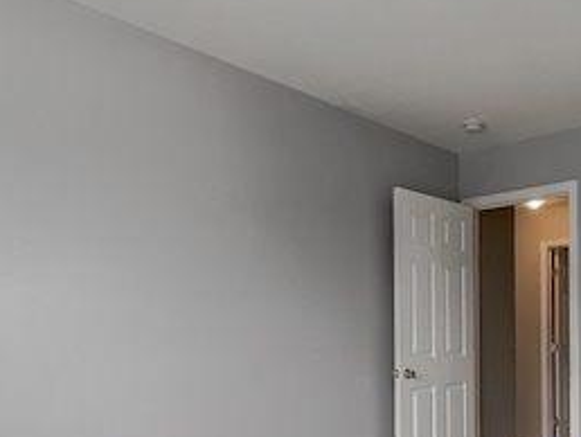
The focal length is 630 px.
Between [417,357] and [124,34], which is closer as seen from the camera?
[124,34]

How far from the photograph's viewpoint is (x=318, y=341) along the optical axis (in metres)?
3.34

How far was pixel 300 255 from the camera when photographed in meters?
3.35

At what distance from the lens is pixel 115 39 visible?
9.58 feet

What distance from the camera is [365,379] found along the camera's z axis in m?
3.51

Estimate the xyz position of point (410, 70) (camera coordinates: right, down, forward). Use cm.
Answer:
(59, -68, 308)

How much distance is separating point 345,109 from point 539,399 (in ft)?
11.6

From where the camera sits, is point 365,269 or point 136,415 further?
point 365,269

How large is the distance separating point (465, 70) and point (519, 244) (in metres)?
3.09

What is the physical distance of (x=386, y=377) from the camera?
3.60 metres

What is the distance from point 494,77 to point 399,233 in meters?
1.01

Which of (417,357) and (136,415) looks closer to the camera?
(136,415)

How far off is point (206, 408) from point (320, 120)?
5.32ft

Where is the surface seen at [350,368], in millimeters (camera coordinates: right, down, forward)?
(332, 837, 3452)

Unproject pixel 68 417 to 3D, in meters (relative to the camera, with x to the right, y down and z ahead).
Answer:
(-0.81, 0.77, 2.55)

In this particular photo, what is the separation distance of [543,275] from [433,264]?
2555 millimetres

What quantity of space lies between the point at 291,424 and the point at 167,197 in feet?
4.04

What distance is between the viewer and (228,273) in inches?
121

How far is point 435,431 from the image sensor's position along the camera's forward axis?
358 centimetres

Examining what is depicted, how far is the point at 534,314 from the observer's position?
561 centimetres

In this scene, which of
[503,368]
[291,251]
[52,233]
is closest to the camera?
[52,233]

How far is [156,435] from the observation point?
108 inches

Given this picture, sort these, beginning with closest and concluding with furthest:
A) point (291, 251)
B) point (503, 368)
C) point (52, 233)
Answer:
1. point (52, 233)
2. point (291, 251)
3. point (503, 368)
